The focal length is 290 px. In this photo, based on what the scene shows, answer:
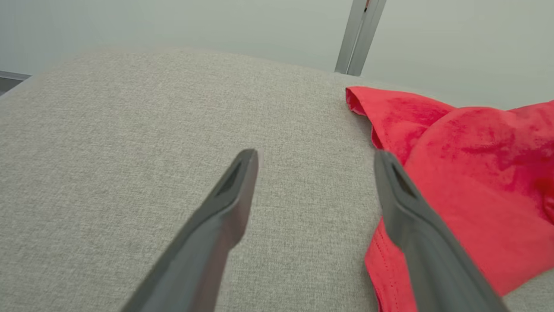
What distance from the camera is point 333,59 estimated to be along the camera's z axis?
733 mm

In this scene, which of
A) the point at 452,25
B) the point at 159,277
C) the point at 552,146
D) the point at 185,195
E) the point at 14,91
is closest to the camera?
the point at 159,277

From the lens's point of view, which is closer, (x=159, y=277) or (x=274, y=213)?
(x=159, y=277)

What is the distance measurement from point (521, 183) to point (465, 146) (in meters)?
0.07

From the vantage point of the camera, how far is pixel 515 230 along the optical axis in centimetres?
21.5

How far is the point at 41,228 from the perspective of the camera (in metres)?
0.20

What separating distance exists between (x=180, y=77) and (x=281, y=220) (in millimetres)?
229

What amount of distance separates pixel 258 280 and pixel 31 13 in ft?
2.96

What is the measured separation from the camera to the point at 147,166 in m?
0.24

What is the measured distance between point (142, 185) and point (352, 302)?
170 mm

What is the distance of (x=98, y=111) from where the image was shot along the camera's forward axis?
0.29 meters

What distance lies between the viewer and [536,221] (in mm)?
219

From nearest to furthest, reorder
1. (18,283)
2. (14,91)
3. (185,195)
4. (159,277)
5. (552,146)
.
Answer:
1. (159,277)
2. (18,283)
3. (185,195)
4. (552,146)
5. (14,91)

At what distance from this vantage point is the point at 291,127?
299mm

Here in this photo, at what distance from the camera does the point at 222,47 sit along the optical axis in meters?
0.74

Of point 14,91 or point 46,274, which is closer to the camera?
point 46,274

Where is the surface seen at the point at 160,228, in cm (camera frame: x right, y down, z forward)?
(-7.7, 4.8, 20.3)

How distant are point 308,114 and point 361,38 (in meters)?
0.47

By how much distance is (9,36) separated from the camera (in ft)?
2.50

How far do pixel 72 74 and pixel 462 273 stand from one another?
415 mm

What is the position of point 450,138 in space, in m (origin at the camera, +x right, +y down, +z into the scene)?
(0.171, -0.017, 0.270)

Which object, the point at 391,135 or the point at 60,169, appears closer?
the point at 60,169

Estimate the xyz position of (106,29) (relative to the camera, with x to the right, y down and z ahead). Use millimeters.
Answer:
(-420, -312, 733)
